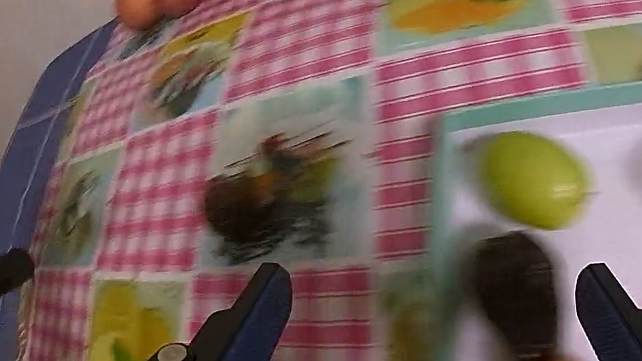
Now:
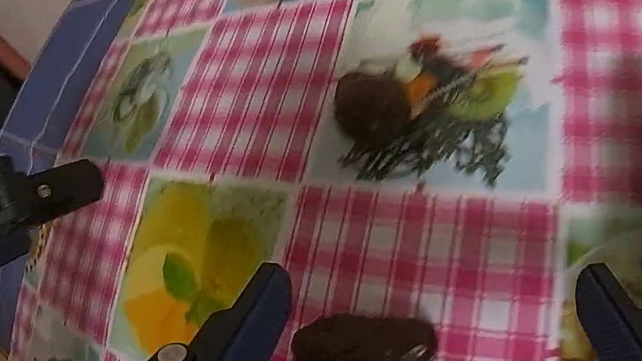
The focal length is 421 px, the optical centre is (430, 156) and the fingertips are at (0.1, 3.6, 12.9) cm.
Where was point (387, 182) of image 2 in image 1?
[250, 263]
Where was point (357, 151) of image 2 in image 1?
[228, 241]
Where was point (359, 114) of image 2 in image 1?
[218, 213]
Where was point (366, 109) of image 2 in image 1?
[223, 208]
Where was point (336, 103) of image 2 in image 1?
[207, 205]
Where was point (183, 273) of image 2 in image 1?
[125, 353]
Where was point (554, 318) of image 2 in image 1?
[380, 359]
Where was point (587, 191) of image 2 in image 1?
[397, 248]
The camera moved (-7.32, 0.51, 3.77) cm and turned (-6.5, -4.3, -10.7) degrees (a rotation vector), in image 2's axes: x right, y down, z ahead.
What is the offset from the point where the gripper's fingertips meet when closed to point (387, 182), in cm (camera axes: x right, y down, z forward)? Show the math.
Match in image 1: (250, 263)
Lens distortion: too large to triangulate
Depth ≈ 19.2 cm
Right of the camera = (x − centre x) × depth / focal length = (387 − 430) × 19.2 / 421 = -2.0 cm
Down from the camera = (y − centre y) × depth / focal length = (182 − 156) × 19.2 / 421 = 1.2 cm
From the fingertips = (right, down, depth) − fingertips = (-2.0, 1.2, 19.2) − (0.1, 3.6, 12.9) = (-2.1, -2.4, 6.3) cm
Between the fingers? no
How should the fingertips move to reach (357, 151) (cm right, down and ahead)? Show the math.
Match in image 1: (228, 241)
Lens distortion: too large to triangulate
Depth ≈ 20.3 cm
Right of the camera = (x − centre x) × depth / focal length = (357 − 430) × 20.3 / 421 = -3.5 cm
Down from the camera = (y − centre y) × depth / focal length = (151 − 156) × 20.3 / 421 = -0.2 cm
From the fingertips = (right, down, depth) − fingertips = (-3.5, -0.2, 20.3) − (0.1, 3.6, 12.9) = (-3.6, -3.8, 7.4) cm
Between the fingers? no
